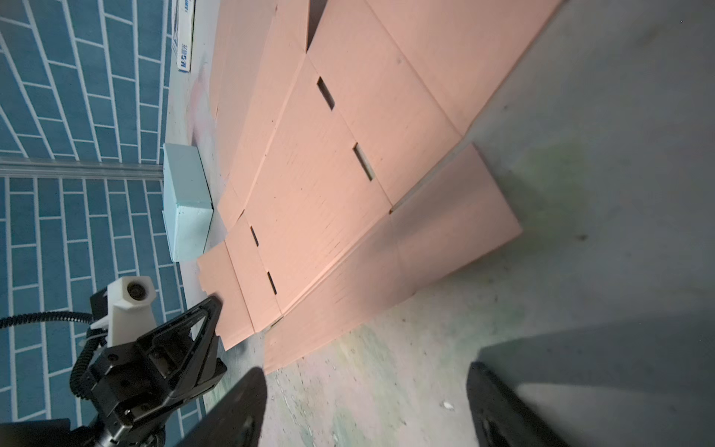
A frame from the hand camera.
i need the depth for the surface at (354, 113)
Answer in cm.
12.4 cm
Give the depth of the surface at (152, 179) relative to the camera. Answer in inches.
30.9 in
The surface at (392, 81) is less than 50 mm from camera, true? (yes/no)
no
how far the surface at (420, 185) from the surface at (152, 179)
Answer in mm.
974 mm
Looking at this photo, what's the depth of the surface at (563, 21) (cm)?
6.8 cm
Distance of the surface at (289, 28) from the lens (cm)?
15.8 cm
